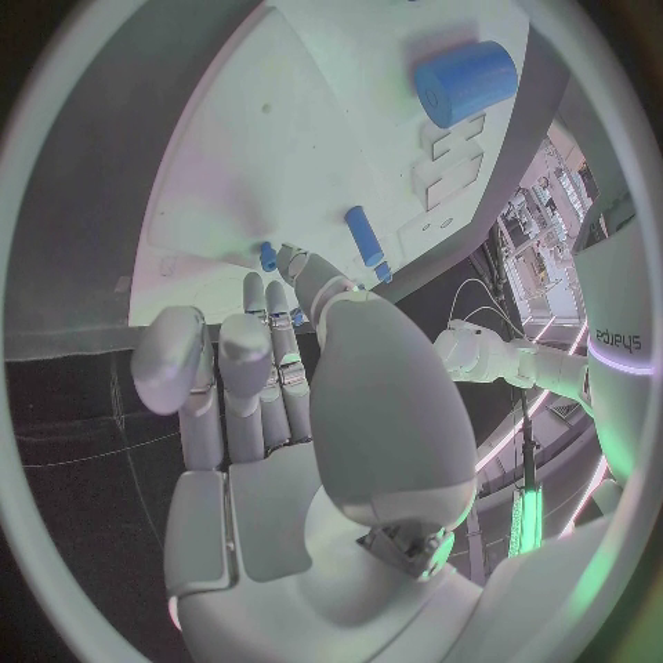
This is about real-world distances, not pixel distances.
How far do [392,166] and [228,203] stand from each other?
12.6cm

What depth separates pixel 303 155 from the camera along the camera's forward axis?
93 millimetres

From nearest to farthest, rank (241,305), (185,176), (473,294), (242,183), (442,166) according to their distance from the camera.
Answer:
(185,176) < (242,183) < (442,166) < (241,305) < (473,294)

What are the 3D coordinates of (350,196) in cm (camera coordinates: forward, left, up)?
(14.0, -2.1, 8.9)

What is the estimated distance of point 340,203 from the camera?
143 millimetres

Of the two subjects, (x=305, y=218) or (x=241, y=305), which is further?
(x=241, y=305)

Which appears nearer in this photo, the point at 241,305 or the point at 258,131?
the point at 258,131

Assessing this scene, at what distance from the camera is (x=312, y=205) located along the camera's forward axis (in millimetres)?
133

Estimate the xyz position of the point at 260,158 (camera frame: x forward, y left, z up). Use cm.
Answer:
(8.4, 3.6, 7.7)

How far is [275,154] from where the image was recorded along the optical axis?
3.37 inches

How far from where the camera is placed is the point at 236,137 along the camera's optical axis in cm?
6.8

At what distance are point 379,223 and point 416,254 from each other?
0.180 m

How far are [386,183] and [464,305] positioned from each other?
29.03 inches

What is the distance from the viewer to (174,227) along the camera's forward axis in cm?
8.7

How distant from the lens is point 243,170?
0.280 feet

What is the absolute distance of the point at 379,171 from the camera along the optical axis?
4.90 inches

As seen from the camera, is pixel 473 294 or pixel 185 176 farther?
pixel 473 294

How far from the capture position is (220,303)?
197mm

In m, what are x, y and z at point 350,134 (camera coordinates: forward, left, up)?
(0.090, -0.016, 0.096)

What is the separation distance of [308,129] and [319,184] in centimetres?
3.9

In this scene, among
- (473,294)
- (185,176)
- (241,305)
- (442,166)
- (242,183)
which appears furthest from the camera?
(473,294)

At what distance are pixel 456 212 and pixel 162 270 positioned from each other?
37.2 centimetres

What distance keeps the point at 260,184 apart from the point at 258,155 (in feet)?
0.058
